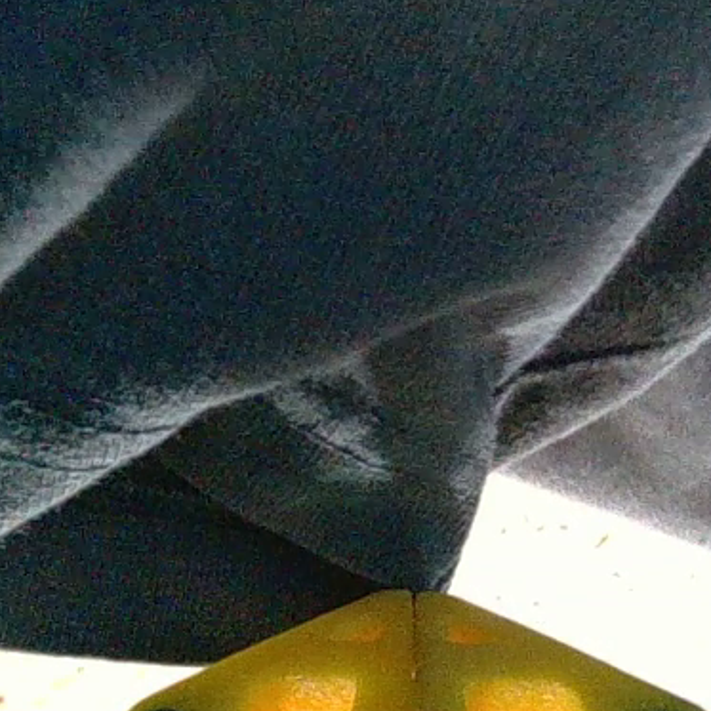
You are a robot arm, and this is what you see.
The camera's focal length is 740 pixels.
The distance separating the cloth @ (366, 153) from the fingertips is 0.059 metres.
